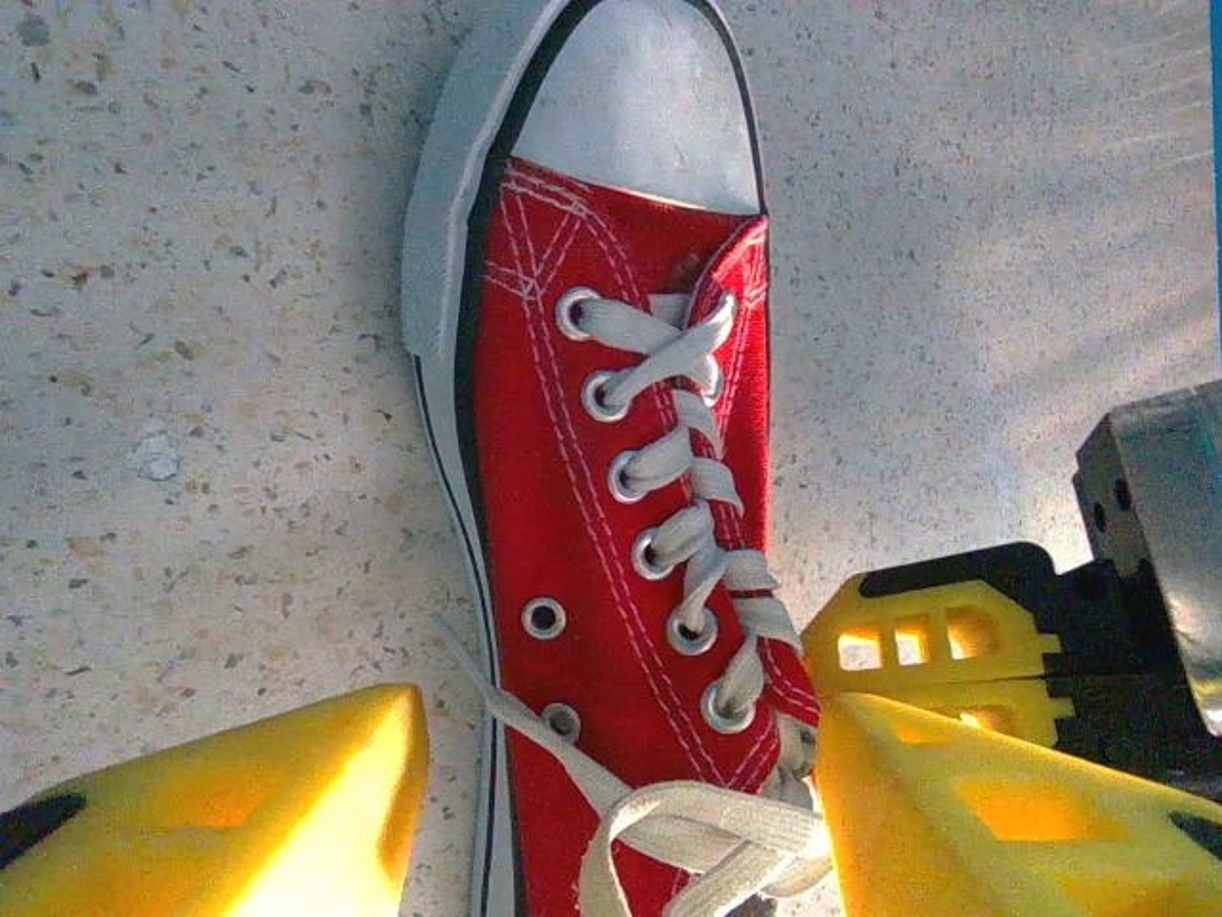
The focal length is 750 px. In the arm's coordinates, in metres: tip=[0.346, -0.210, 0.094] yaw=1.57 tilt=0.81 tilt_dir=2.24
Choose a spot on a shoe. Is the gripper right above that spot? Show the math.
Shoe: at (587, 247)
Going straight down, the gripper lands at: (376, 617)
Offset right in the image: about 0.023 m
Offset up in the image: about 0.073 m
Image right, in the arm's axes = (cos(yaw), sin(yaw)) = (cos(1.57), sin(1.57)) = (0.001, 1.000)
Image up, in the arm's axes = (-sin(yaw), cos(yaw)) = (-1.000, 0.001)
Move = offset right * image right + offset up * image up = 0.023 * (0.001, 1.000) + 0.073 * (-1.000, 0.001) = (-0.073, 0.023) m
Target = tip + move = (0.346, -0.210) + (-0.073, 0.023) = (0.273, -0.187) m
Distance to move = sqrt((-0.073)^2 + 0.023^2) = 0.077 m
Lined up (within 0.02 m)? 0.077 >= 0.02, so no
